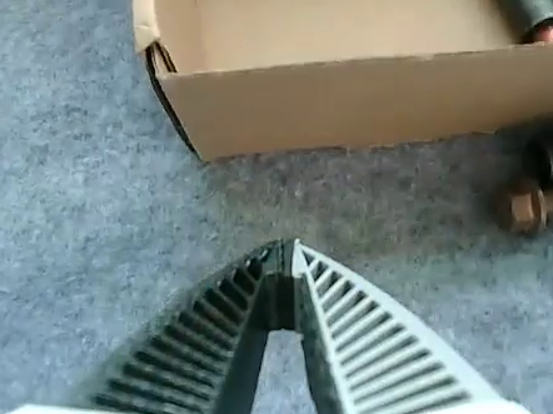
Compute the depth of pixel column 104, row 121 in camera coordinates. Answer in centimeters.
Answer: 19.6 cm
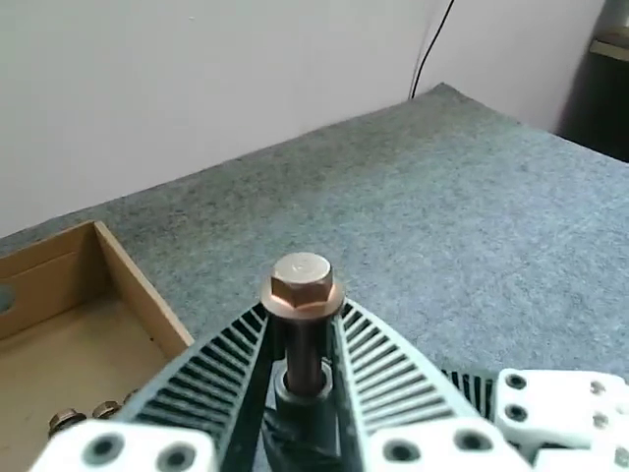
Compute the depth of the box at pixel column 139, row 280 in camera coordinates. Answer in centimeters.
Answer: 25.7 cm
